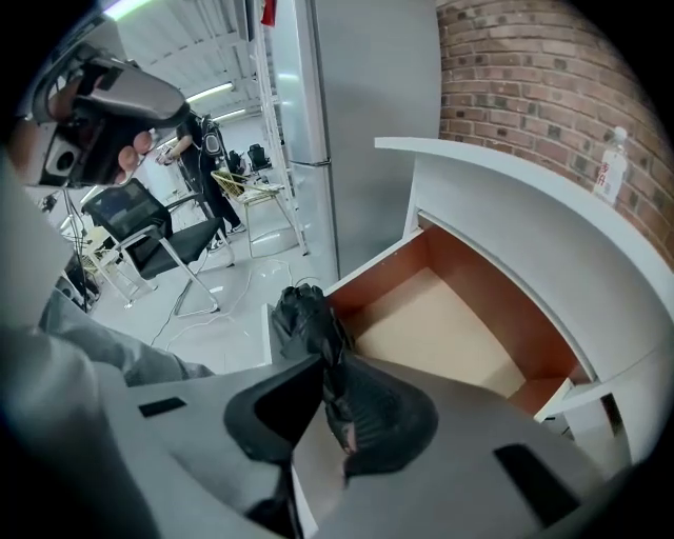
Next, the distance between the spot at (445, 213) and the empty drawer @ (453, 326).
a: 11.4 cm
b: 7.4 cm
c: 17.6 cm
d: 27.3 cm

c

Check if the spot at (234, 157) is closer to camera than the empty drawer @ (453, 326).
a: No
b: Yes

a

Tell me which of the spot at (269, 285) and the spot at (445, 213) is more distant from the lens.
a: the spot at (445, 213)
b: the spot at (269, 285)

b

